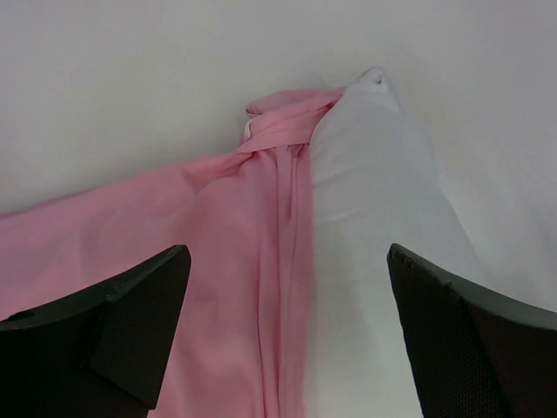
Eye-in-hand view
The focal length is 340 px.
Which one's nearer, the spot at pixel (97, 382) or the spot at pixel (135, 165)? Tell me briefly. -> Looks like the spot at pixel (97, 382).
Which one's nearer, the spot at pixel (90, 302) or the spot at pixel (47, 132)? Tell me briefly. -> Looks like the spot at pixel (90, 302).
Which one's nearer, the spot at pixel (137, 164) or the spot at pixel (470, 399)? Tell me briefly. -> Looks like the spot at pixel (470, 399).
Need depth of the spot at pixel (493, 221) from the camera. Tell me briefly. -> The spot at pixel (493, 221) sits about 0.361 m away.
